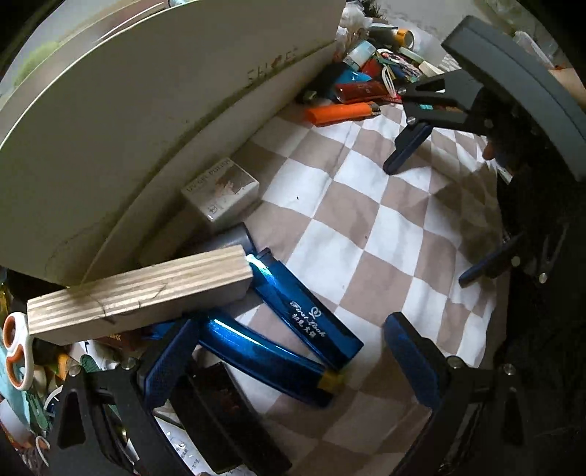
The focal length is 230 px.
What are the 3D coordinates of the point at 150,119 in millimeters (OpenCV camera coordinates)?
(-60, -56, 70)

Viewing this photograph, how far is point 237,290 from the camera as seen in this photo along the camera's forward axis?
0.11 meters

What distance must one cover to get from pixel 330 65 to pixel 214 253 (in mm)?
246

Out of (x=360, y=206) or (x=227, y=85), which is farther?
(x=360, y=206)

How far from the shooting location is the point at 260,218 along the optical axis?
139 mm

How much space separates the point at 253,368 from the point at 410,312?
0.326ft

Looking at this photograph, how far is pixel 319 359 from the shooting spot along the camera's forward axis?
11.5 centimetres

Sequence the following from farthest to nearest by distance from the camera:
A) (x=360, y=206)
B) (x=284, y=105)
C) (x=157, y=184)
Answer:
(x=284, y=105) → (x=360, y=206) → (x=157, y=184)

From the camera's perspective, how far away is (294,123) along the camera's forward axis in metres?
0.17

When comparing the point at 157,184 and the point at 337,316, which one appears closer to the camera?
the point at 157,184

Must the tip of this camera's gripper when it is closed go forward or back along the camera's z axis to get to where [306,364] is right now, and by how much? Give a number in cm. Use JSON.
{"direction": "back", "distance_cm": 2.4}

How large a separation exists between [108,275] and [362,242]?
0.491ft

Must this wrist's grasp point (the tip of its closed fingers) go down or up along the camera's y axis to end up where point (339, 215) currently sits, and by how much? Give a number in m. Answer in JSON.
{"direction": "up", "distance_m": 0.058}

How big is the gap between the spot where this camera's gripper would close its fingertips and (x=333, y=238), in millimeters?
50

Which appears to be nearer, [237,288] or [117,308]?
[117,308]

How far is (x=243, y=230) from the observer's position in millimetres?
127

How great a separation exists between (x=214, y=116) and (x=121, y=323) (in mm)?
120

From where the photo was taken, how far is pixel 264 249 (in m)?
0.13

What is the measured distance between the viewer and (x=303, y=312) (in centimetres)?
11.4

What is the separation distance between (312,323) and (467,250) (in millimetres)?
144

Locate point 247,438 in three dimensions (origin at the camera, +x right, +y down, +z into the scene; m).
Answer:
(-0.023, 0.099, 0.087)

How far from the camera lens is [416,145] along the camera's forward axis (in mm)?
137

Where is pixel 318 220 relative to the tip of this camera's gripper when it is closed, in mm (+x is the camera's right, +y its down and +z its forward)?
(18, -54, 10)

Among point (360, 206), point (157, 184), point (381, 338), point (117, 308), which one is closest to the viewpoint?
point (117, 308)

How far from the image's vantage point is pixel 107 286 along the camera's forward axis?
7.2cm

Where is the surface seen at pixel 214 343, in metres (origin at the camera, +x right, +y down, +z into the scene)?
(-0.040, 0.048, 0.105)

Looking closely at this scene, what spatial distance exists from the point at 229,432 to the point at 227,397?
0.067 feet
